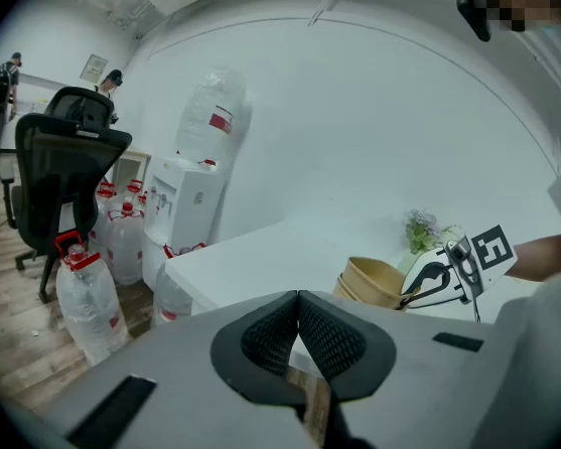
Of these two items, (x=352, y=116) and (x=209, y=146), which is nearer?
(x=352, y=116)

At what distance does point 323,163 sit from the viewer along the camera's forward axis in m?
0.684

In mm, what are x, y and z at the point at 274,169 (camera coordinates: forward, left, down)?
(771, 35, -288)

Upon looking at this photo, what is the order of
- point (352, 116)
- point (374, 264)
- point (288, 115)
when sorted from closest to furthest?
point (374, 264) → point (352, 116) → point (288, 115)

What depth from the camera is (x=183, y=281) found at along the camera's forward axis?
19.6 cm

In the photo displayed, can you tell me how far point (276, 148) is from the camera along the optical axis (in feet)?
2.468

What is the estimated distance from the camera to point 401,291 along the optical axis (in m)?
0.197

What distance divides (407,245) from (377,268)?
55.6cm

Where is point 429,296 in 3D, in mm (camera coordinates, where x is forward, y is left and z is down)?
(160, -227, 116)

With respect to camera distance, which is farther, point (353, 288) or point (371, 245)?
point (371, 245)

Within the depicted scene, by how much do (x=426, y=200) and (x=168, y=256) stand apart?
1.171 m

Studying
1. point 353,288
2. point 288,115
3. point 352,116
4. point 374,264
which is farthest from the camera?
point 288,115

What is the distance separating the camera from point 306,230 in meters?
0.757

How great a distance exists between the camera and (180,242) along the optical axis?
2.415 ft

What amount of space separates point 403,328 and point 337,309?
3.6 centimetres

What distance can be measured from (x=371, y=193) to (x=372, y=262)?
0.504m

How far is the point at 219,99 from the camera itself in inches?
23.28

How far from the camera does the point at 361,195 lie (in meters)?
0.646

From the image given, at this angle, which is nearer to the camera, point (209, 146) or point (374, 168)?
point (374, 168)

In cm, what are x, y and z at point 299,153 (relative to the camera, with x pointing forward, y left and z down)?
(71.6, -9.2, -35.8)

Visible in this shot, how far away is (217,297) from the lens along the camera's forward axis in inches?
7.59

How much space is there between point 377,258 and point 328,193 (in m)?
0.403

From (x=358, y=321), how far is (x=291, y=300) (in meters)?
0.047
